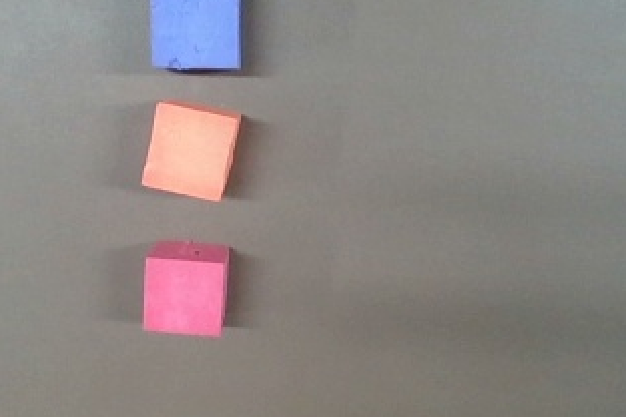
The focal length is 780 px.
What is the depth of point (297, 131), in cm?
62.1
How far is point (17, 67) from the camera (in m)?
0.622
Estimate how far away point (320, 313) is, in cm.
65.2
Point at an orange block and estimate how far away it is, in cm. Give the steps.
Location: (191, 147)
Edges: (182, 193), (200, 106)
Span in the image = √((200 − 182)² + (193 − 106)²) = 89 px
True span ≈ 6.5 cm
Depth = focal length × true span ÷ span in the image = 780 × 6.5 ÷ 89 = 57.0 cm
